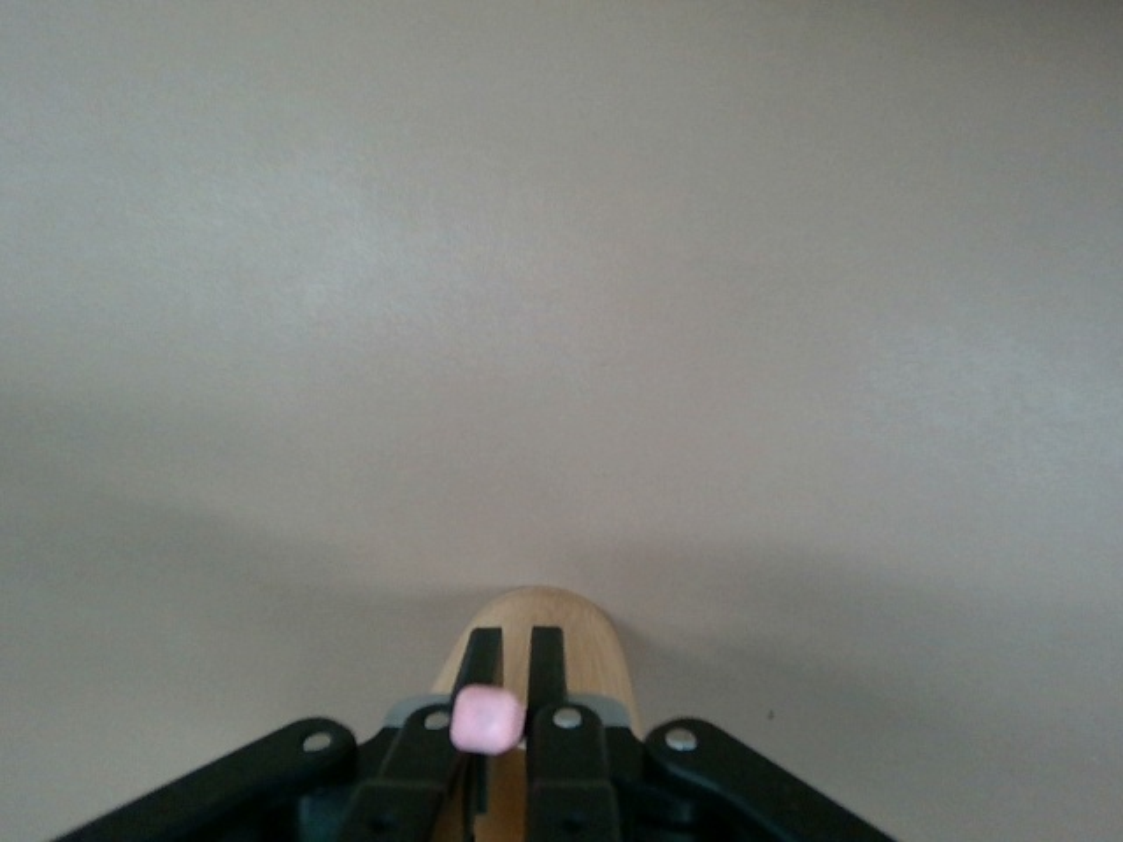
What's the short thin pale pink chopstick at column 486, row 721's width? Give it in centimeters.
About 1.3 centimeters.
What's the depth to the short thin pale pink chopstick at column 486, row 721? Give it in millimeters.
About 116 millimeters.
